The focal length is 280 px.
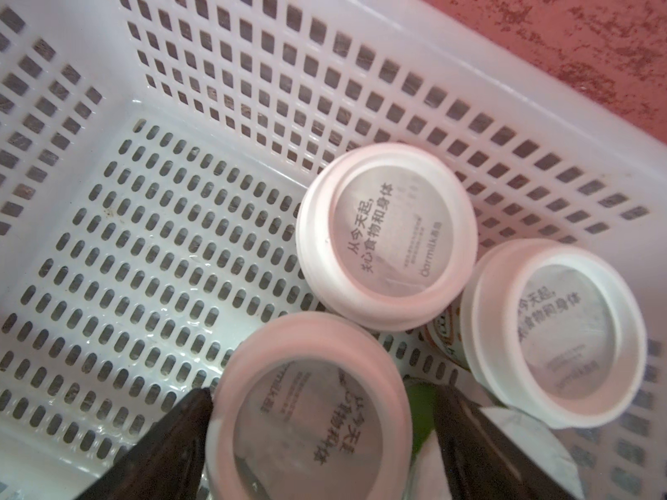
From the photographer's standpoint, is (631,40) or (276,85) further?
(631,40)

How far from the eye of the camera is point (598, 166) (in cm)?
11.3

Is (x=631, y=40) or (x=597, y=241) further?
(x=631, y=40)

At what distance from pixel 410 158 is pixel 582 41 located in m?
0.22

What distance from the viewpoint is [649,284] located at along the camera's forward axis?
0.13m

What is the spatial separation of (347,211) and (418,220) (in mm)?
31

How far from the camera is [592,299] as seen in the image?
12.5cm

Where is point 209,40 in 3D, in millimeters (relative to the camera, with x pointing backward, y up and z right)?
(-128, 92, -58)

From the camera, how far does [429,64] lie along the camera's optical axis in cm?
10.5

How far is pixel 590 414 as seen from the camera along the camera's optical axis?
0.11 meters

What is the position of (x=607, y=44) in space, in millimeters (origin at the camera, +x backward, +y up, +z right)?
(-215, 142, 202)

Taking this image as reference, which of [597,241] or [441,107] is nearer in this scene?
[441,107]

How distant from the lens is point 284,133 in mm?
158

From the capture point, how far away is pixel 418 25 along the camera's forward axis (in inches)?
3.90

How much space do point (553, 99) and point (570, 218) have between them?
58mm

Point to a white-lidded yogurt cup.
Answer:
(306, 424)

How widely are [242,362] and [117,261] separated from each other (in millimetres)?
123

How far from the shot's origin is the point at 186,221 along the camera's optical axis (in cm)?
16.9
